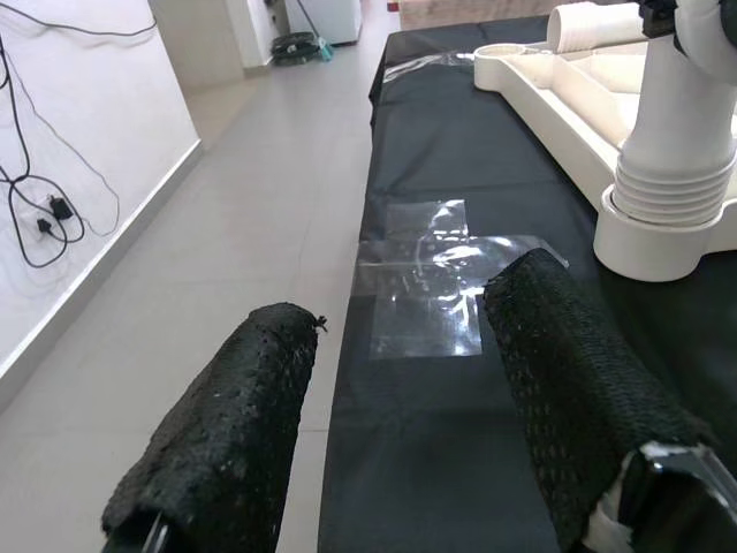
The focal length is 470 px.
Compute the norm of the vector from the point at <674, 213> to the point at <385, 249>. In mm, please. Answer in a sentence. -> The direct distance between the point at <674, 213> and the point at <385, 249> works out to 160 mm.
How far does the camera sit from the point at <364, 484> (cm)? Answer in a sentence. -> The camera is separated from the point at <364, 484> by 18.5 cm.
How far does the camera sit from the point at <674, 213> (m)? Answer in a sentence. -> The z-distance from the camera to the point at <674, 213> is 0.224 m.
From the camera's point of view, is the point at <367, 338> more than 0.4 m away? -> no
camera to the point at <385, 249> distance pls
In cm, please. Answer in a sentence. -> Along the camera's viewing axis, the point at <385, 249> is 30.4 cm out.
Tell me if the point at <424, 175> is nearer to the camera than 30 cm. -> no
